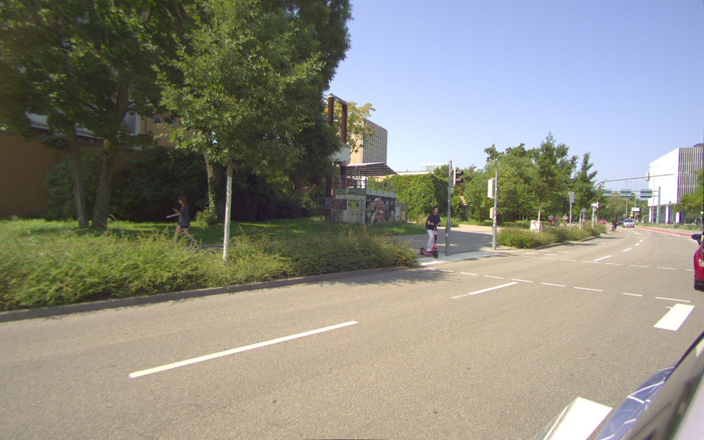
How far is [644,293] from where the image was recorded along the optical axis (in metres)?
7.19

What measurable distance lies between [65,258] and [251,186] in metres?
19.2

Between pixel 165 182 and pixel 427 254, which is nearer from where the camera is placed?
pixel 427 254

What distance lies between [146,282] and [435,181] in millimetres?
42287

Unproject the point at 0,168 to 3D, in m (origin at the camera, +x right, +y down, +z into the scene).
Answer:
(-18.15, -2.38, 19.04)

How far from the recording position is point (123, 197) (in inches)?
851

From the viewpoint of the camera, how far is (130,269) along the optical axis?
20.6 feet

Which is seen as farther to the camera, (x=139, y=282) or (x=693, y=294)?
(x=693, y=294)

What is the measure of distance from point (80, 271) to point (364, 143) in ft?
158

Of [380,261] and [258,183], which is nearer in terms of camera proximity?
[380,261]

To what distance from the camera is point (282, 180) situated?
52.9 feet

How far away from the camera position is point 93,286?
591cm

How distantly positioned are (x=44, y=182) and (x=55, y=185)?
2.61ft

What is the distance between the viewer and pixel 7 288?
5.37 m

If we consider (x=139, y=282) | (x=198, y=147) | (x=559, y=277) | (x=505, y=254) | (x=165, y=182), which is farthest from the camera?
(x=165, y=182)

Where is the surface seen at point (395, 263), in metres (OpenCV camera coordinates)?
(1.44, 1.38, 10.99)

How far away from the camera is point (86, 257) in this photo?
6104mm

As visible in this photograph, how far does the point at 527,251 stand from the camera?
15.7m

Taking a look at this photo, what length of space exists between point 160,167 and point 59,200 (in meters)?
5.94

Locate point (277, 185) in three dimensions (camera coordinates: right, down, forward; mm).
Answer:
(-3230, -1347, 16707)

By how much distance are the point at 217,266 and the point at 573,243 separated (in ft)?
66.9

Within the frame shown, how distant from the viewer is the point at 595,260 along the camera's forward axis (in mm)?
12944

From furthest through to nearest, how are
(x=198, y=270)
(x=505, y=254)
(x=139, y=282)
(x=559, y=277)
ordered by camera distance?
(x=505, y=254) → (x=559, y=277) → (x=198, y=270) → (x=139, y=282)
